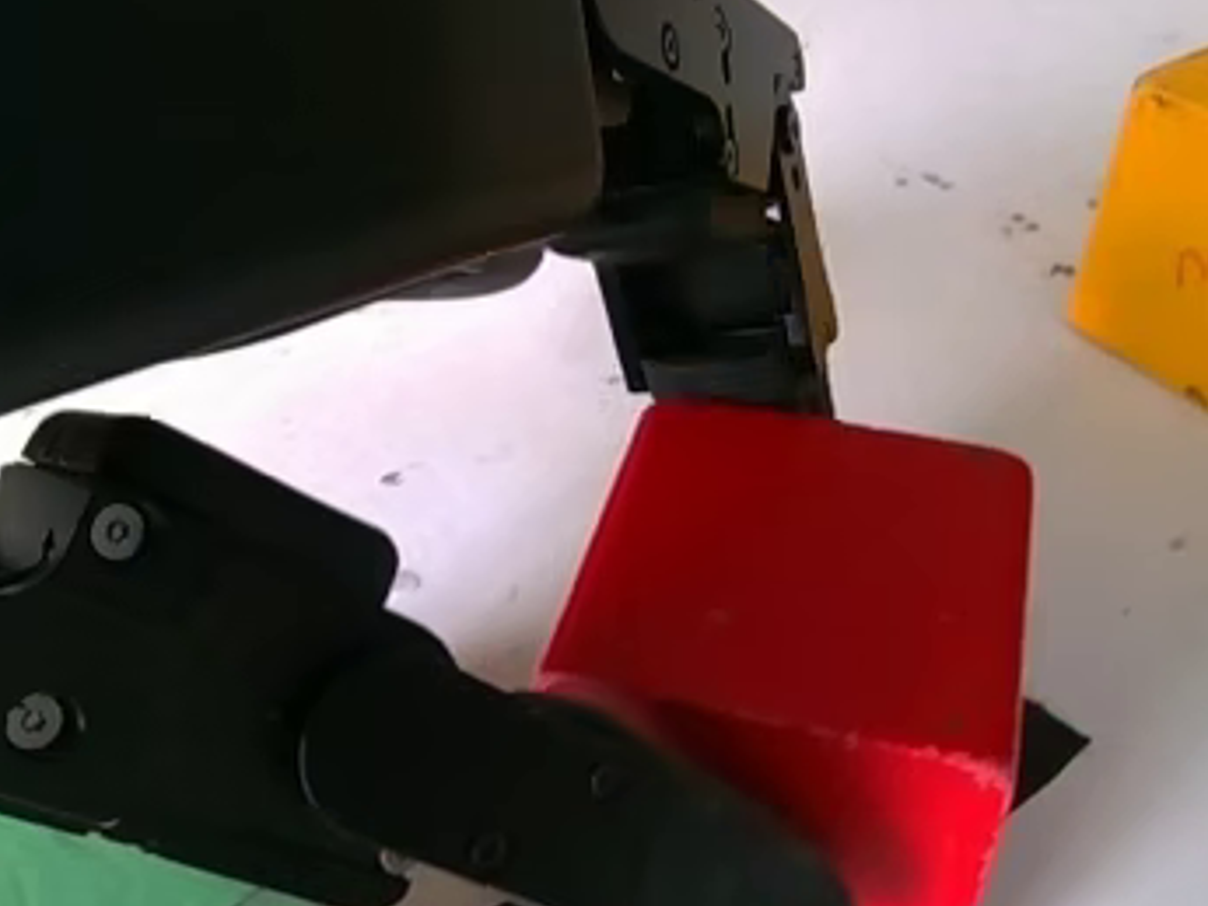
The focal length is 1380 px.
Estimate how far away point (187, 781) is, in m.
0.09
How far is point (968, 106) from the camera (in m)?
0.30
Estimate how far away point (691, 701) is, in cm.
12.9
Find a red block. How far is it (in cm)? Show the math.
Location: (793, 603)
Edge pixels: (547, 658), (1015, 743)
Apparent size = √((1015 − 547)² + (743 − 658)²) = 476 px
Physical size ≈ 4.4 cm
Distance = focal length × physical size / apparent size = 1380 × 4.4 / 476 = 12.8 cm
